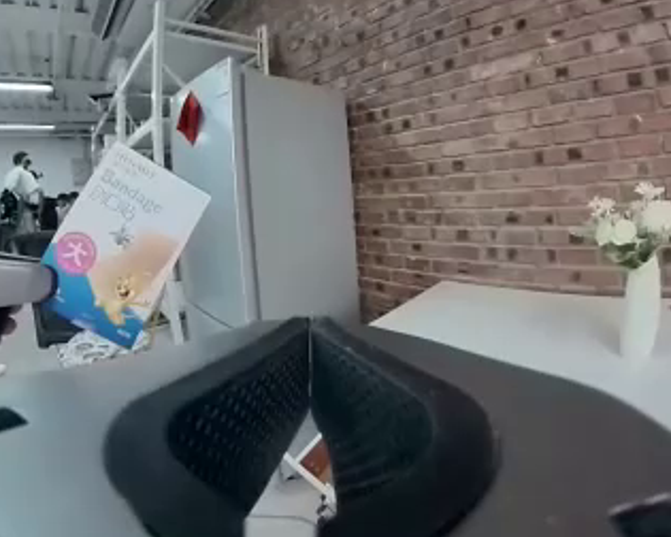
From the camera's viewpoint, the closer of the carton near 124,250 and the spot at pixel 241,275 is the carton near 124,250.
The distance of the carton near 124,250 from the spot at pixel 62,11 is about 395 centimeters.
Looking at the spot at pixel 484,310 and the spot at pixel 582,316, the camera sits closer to the spot at pixel 582,316.
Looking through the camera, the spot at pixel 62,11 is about 189 centimeters away.
